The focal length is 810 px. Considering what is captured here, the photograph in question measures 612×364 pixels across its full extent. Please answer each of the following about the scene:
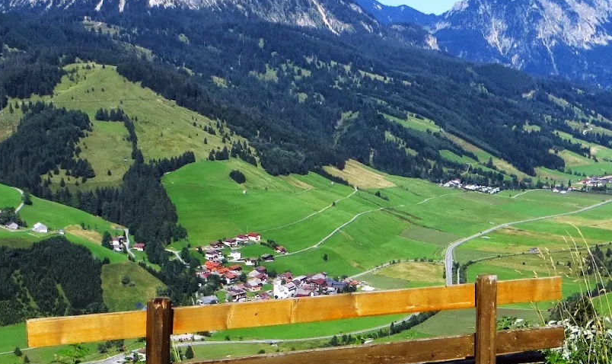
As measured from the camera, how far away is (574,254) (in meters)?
9.81

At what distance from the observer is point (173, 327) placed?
21.0 feet

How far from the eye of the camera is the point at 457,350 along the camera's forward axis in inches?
289

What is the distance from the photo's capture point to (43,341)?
6.15m

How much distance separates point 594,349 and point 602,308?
9.28 ft

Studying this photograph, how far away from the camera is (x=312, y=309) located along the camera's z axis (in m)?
6.70

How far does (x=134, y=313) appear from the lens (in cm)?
619

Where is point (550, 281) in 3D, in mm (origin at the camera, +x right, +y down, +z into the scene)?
(2412, 978, 7814)

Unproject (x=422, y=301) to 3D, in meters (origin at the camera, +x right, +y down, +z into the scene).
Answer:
(1.02, 1.05, 7.01)

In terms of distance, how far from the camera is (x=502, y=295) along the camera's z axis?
751 cm

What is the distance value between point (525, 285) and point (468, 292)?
84 cm

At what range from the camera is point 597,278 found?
31.1 ft

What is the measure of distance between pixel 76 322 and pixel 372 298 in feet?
7.83

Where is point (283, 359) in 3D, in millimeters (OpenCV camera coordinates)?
(-181, 1460, 6608)

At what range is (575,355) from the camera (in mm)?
8863
